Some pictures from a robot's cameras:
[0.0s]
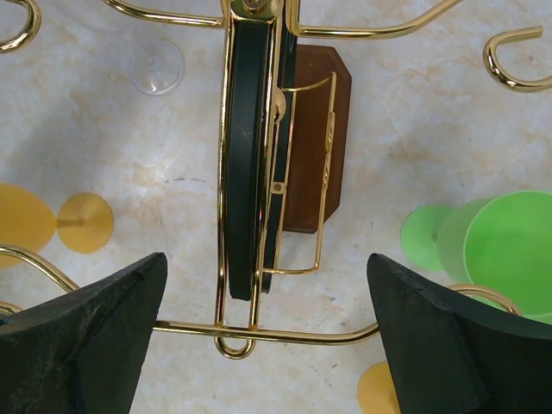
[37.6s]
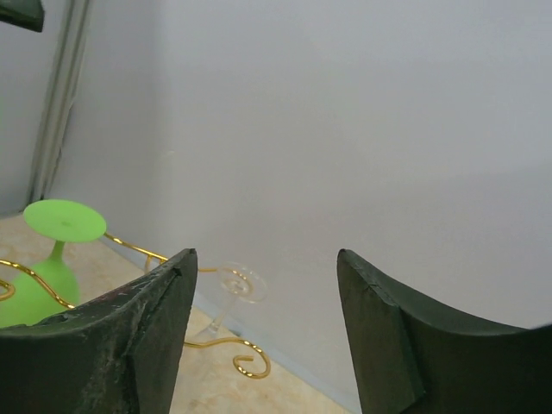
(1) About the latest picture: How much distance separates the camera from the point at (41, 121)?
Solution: 69.6 centimetres
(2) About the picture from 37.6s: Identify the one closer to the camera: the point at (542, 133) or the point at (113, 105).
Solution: the point at (542, 133)
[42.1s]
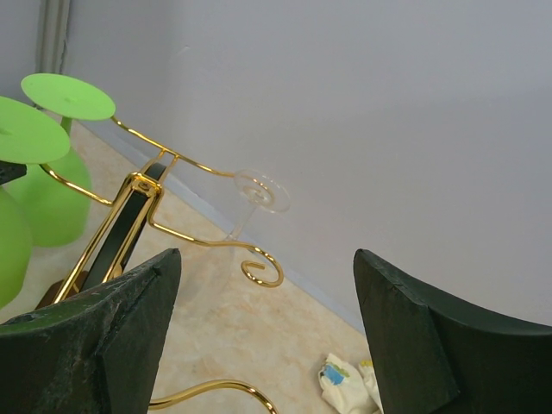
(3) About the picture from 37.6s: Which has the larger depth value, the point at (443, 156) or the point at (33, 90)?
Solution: the point at (33, 90)
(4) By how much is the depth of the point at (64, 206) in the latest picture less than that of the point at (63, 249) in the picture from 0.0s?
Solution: 6.7 centimetres
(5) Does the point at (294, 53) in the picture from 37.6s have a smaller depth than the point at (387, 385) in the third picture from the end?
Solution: no
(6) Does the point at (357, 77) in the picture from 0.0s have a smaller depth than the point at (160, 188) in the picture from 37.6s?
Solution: yes
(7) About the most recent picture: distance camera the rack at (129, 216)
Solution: 20.6 centimetres
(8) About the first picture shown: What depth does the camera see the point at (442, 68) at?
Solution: 38.5 centimetres
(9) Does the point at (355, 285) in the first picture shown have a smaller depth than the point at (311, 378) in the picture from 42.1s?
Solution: yes
